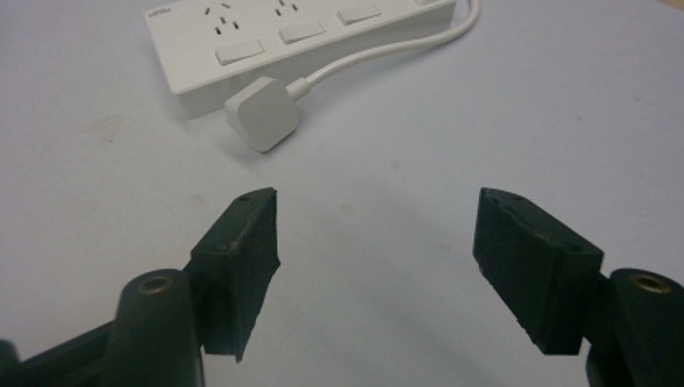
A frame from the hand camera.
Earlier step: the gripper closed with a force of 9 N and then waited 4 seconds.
How far into the scene is the point at column 443, row 305, counting from the camera?
=> About 18.5 cm
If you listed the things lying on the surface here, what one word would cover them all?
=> Electricals
How far is the plug at column 263, row 112 from where the picture was taken?
=> About 20.9 cm
How far is the plug at column 263, row 112 to the point at column 443, row 305?
=> About 14.7 cm
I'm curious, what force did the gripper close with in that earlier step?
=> 9 N
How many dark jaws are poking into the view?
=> There are two dark jaws.
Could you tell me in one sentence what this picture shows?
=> A white power strip lies on a pale surface with its cable curling round to a white plug.
What distance is the power strip at column 284, row 36 from the camera at?
=> About 23.7 cm
